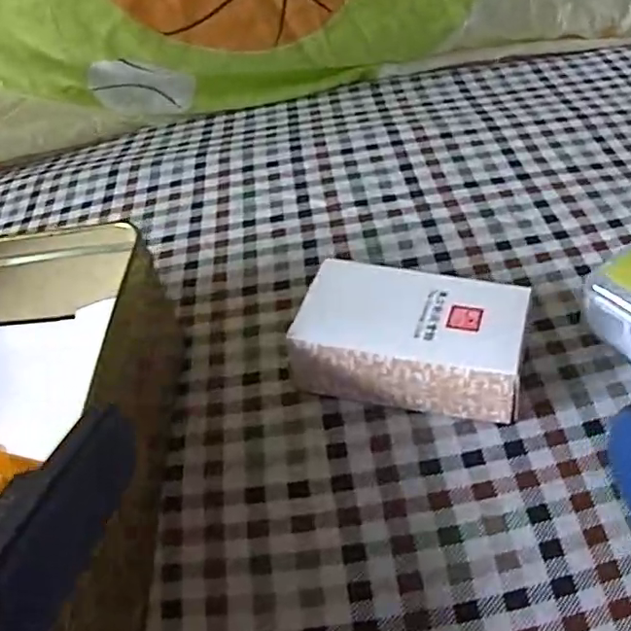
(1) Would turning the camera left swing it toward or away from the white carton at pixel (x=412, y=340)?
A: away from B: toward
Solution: A
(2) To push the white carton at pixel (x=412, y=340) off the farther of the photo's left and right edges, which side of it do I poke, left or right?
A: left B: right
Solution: B
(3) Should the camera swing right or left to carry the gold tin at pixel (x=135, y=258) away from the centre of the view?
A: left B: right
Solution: B
